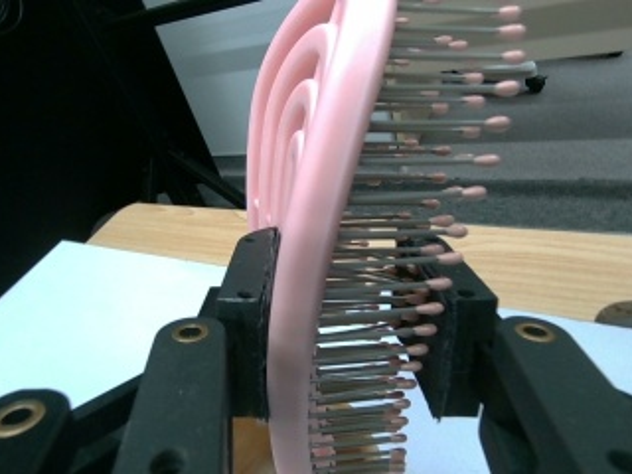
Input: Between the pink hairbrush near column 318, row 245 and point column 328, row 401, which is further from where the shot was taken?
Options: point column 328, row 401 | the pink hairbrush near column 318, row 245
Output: point column 328, row 401
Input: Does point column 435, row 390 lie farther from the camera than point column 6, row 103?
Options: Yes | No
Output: No
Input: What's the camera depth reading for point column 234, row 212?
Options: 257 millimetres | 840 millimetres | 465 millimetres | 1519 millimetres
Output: 465 millimetres
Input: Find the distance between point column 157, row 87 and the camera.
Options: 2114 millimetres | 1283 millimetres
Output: 1283 millimetres
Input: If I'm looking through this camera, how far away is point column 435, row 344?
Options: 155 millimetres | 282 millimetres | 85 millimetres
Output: 85 millimetres
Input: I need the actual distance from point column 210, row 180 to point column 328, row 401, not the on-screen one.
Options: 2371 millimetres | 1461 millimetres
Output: 1461 millimetres
